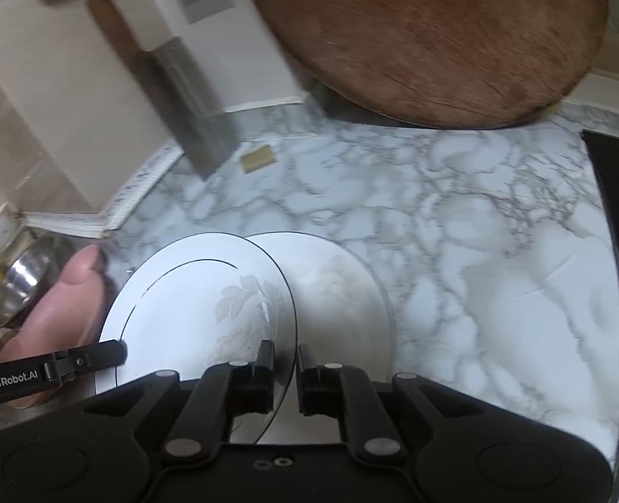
Tell which is farther away: the plate near [201, 308] or the spot at [95, 235]. Answer in a sentence. Answer: The spot at [95, 235] is further.
At what distance from the camera does the spot at [326, 46] appear, in cm? Answer in a sentence. Answer: The depth is 32.2 cm.
Find the depth of the spot at [222, 37]. Answer in cm. Answer in a sentence. Answer: The depth is 36.2 cm.
Roughly how far is the plate near [201, 308] from the spot at [95, 235] in the actual scene, in cm? Tell me briefly. Answer: Just about 25.2 cm.
Is the spot at [408, 262] more remote from the camera than the spot at [535, 130]? Answer: No.
Tell me how far into the scene the spot at [296, 285] sits, measured from the camera. Answer in cm. Answer in a sentence. Answer: That's 24.5 cm.
